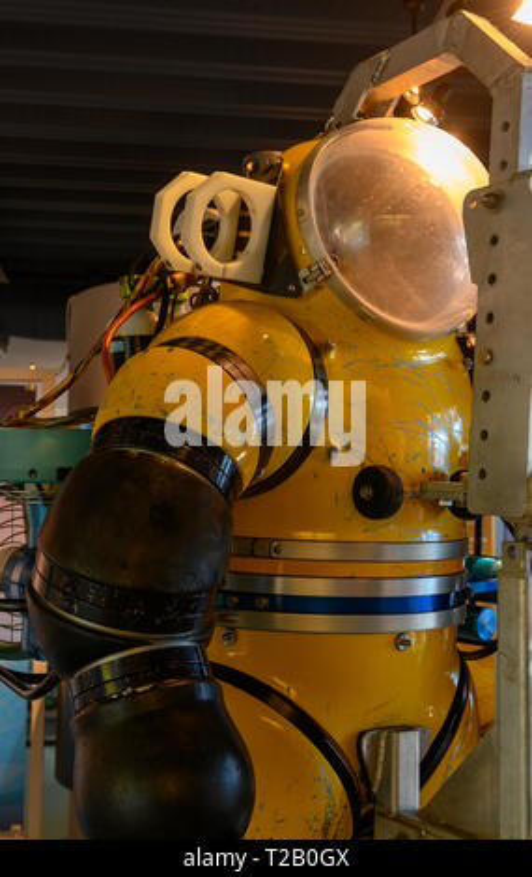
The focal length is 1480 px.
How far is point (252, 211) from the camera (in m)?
3.230
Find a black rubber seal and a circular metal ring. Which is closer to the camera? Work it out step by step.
Black rubber seal: pixel (122, 603), depth ≈ 274.5 cm
Circular metal ring: pixel (348, 549), depth ≈ 319.1 cm
Comparison: 274.5 < 319.1
Answer: black rubber seal
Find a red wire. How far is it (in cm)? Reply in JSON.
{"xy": [116, 327], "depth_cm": 357.2}
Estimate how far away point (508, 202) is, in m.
2.924
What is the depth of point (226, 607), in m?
3.247
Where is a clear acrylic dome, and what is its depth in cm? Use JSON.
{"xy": [396, 221], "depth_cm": 327.3}
